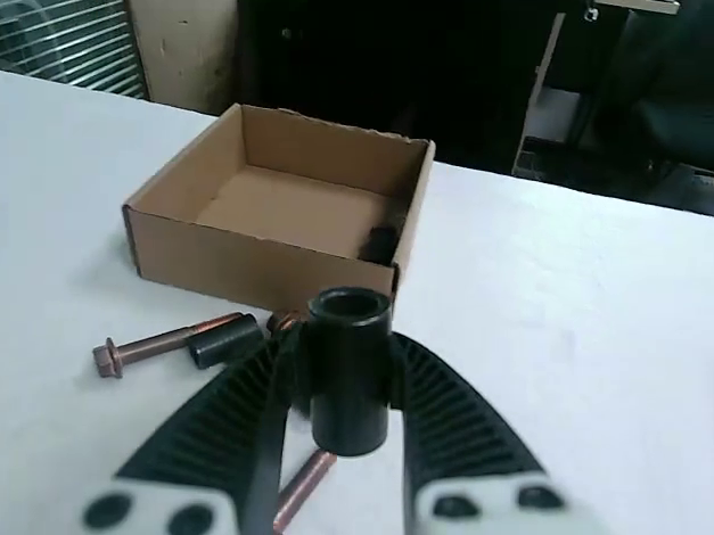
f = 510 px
The range from the camera to the black sleeve near (350, 357) is 12.1cm.
The z-distance from the camera to point (129, 157) is 40.2cm.
Measured point to point, point (344, 413) and the black sleeve near (350, 357) are 1.7cm apart.
The scene depth at point (475, 222) is 38.4cm.
Point (380, 436) and point (95, 200) differ in depth, and the closer of them is point (380, 436).
